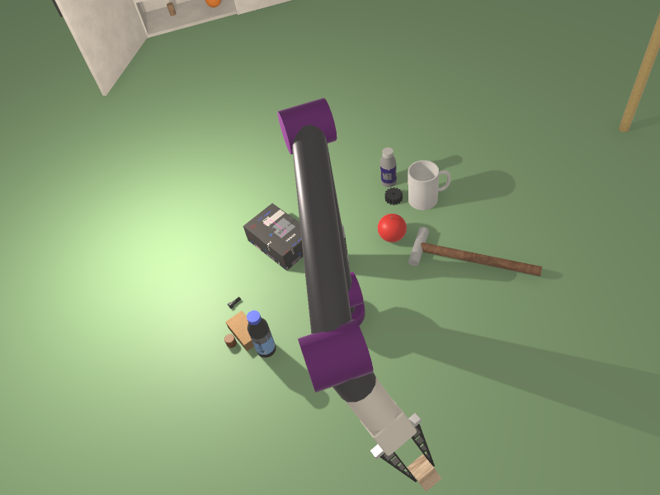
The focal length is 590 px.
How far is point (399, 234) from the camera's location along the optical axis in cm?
152.8

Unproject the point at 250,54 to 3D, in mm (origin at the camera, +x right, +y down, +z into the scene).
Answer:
(-293, -709, 2180)

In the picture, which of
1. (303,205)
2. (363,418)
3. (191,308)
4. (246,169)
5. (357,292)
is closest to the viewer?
(363,418)

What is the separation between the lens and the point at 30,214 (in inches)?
70.29

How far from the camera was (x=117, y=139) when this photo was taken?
6.440ft

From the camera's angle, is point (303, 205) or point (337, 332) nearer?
point (337, 332)

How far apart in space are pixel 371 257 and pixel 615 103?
93.0 centimetres

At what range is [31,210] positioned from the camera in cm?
179.6

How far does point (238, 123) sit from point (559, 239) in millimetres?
1062

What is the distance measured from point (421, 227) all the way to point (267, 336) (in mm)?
509

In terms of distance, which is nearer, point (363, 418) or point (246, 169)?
point (363, 418)

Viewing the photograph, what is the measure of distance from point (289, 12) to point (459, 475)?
183.9 centimetres

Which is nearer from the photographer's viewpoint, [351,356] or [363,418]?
[351,356]

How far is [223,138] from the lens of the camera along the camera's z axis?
1907 millimetres

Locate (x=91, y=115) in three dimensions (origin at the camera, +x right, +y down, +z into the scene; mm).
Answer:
(-830, -457, 2056)

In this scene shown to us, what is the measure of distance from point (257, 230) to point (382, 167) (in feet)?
1.28

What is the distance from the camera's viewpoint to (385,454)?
0.95 m

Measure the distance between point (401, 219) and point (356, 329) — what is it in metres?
0.77

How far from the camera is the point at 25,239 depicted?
172.4cm

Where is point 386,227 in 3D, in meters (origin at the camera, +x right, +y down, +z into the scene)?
(0.145, -0.052, 1.523)

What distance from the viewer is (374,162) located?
1.76 metres

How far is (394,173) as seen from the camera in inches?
65.46

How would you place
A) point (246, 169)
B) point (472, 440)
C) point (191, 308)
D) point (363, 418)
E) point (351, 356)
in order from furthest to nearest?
point (246, 169)
point (191, 308)
point (472, 440)
point (363, 418)
point (351, 356)
